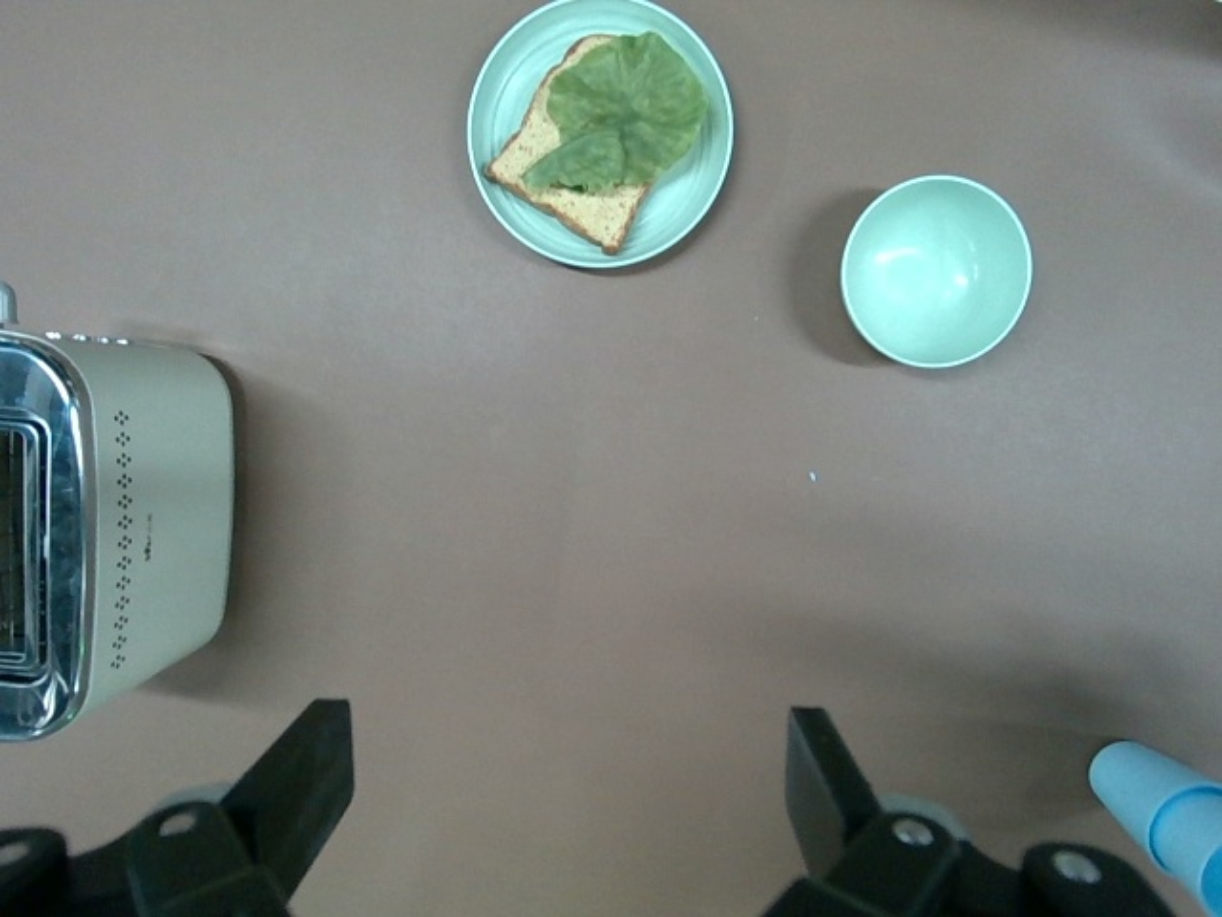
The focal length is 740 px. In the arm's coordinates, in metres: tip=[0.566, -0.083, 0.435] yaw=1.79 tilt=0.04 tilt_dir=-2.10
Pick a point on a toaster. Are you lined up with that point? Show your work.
Toaster: at (117, 425)
Going straight down, the gripper lands at: (619, 508)
Error right in the image ≈ -0.314 m
Error up in the image ≈ 0.077 m
Image right, in the arm's axes = (cos(yaw), sin(yaw)) = (cos(1.79), sin(1.79)) = (-0.217, 0.976)
Image up, in the arm's axes = (-sin(yaw), cos(yaw)) = (-0.976, -0.217)
Move = error right × image right + error up × image up = -0.314 × (-0.217, 0.976) + 0.077 × (-0.976, -0.217) = (-0.007, -0.323) m
Goal = tip + move = (0.566, -0.083) + (-0.007, -0.323) = (0.559, -0.406) m
Length of the move = √((-0.007)² + (-0.323)²) = 0.323 m
Lined up (within 0.02 m)? 0.323 ≥ 0.02, so no
